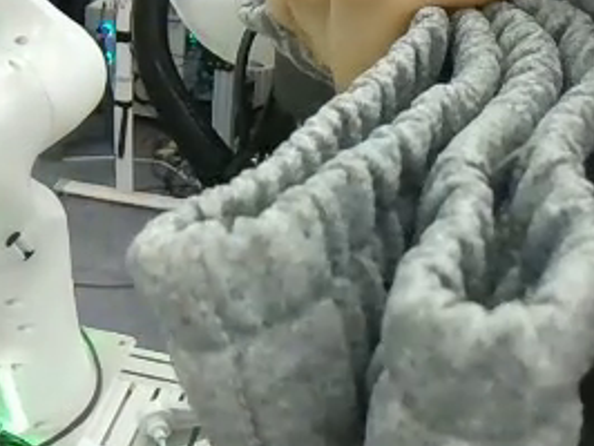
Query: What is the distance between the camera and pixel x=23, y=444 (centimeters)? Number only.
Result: 76.3
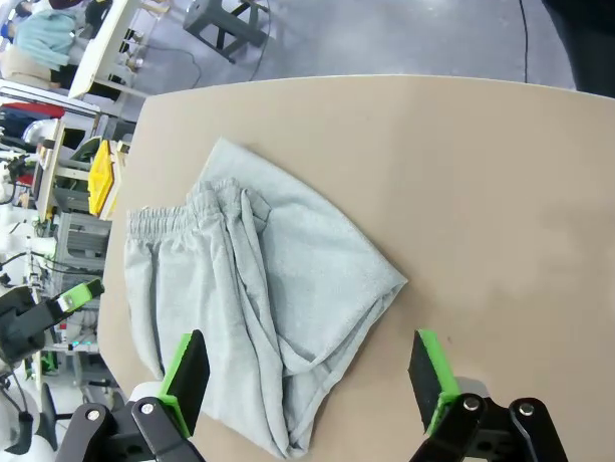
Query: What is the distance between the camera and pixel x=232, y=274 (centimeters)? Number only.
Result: 34.7
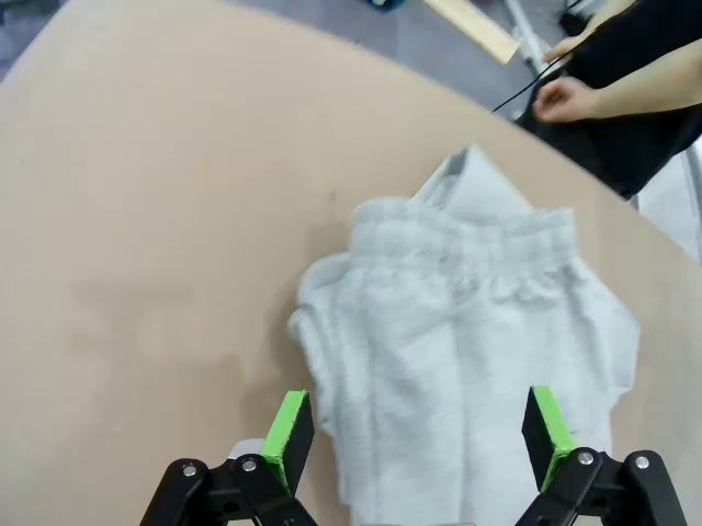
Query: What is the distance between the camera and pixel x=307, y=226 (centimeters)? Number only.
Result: 28.6
